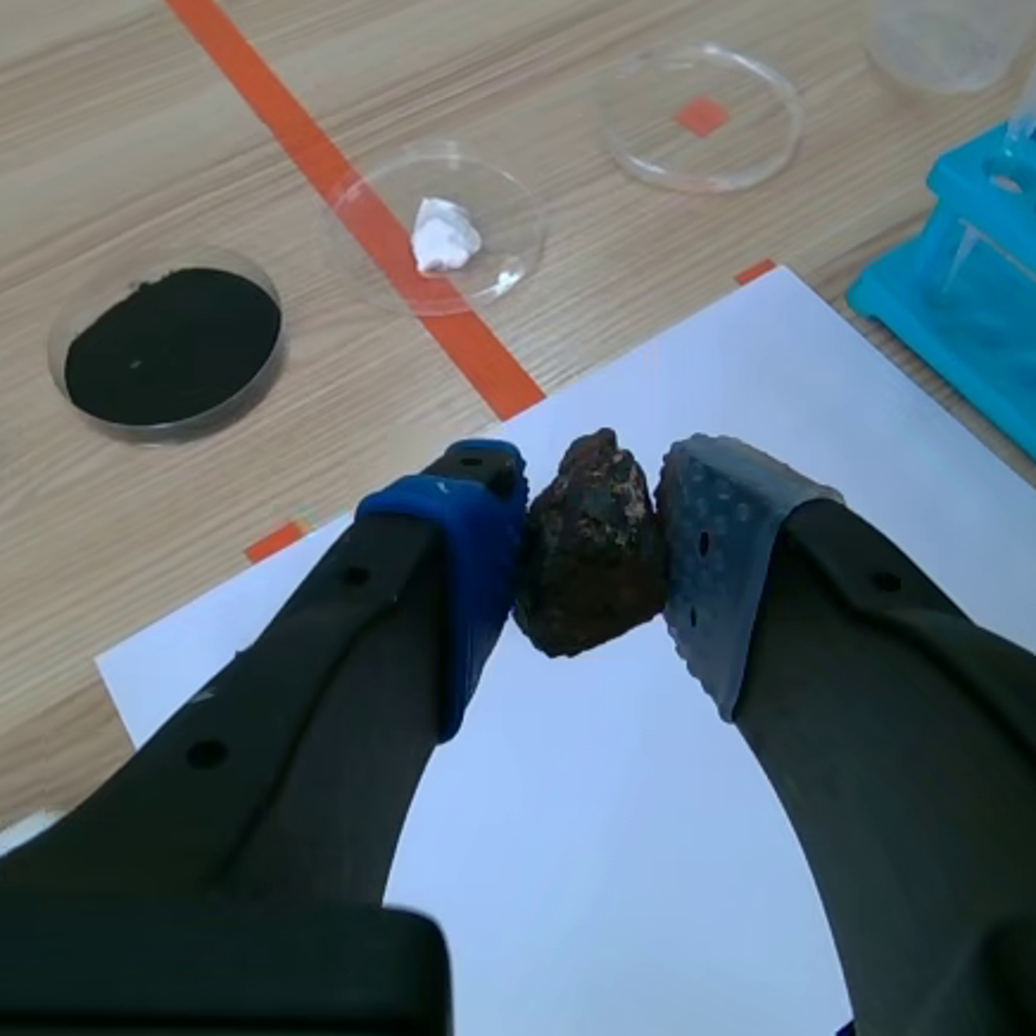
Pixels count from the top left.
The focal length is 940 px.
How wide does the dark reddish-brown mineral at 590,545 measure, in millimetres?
Somewhere near 21 millimetres.

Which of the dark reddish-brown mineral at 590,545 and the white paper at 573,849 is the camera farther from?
The more distant is the white paper.

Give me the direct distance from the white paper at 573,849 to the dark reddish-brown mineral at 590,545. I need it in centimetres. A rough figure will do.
~17 centimetres

